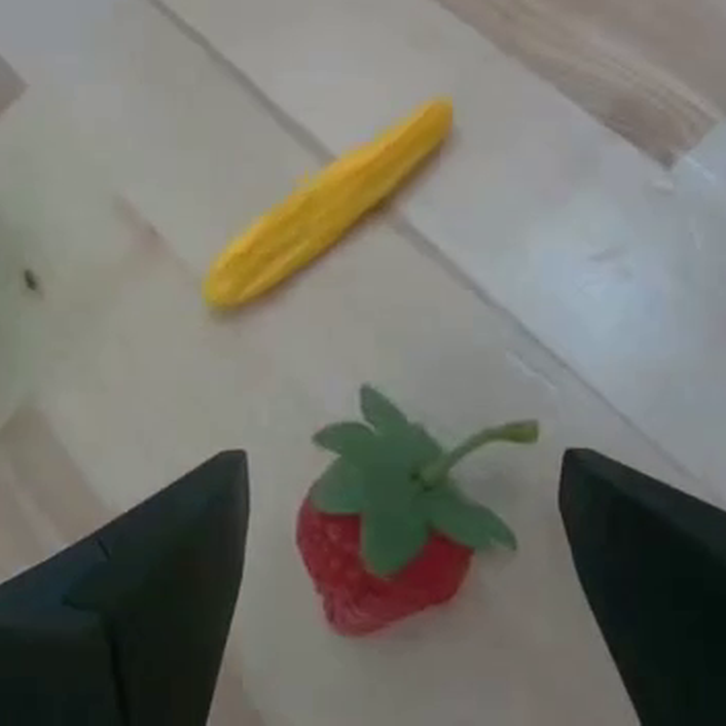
From what you can see on screen, is the red strawberry at column 393, row 531 up or down from the yellow banana?
down
Is the yellow banana wider than 3 cm in width? Answer yes or no.
no
